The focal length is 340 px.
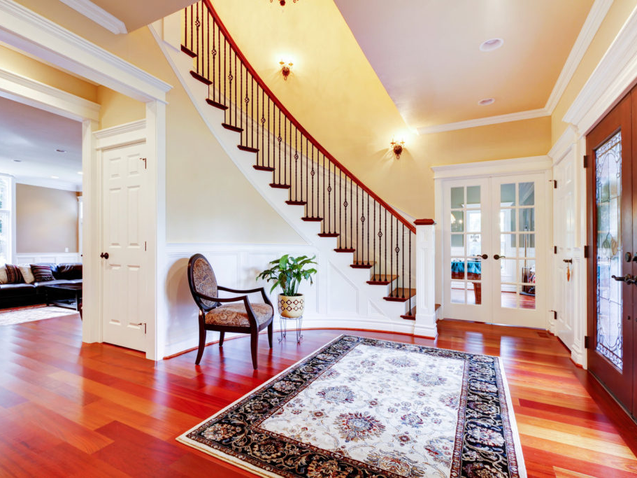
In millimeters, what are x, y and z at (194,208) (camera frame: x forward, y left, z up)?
(3473, 1284, 319)

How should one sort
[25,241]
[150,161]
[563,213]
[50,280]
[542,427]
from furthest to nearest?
1. [25,241]
2. [50,280]
3. [563,213]
4. [150,161]
5. [542,427]

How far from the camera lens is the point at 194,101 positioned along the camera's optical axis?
3.52 m

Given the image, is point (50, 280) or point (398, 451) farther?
point (50, 280)

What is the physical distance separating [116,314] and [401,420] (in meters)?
3.02

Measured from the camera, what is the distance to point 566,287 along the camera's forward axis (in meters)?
3.77

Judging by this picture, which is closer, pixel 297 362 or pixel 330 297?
pixel 297 362

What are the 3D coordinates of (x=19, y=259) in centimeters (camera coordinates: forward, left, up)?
(802, 730, -49)

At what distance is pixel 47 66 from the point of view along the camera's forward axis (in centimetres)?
320

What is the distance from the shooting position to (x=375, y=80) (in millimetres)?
5322

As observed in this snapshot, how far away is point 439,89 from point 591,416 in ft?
10.7

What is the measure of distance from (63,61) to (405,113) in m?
3.71

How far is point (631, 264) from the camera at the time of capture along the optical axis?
2.24 metres

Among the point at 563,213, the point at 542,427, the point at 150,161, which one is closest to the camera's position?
the point at 542,427

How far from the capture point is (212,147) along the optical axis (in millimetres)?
3681

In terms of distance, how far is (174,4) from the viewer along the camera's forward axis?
2.42 meters

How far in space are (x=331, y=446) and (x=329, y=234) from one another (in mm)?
2878

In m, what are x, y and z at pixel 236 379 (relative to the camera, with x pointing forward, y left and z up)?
(2.71, 0.66, -1.13)

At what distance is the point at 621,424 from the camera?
2.15 metres

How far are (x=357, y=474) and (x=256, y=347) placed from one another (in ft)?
4.94

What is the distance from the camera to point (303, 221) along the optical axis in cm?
446

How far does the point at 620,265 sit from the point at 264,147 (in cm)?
432

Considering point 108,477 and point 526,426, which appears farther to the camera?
point 526,426
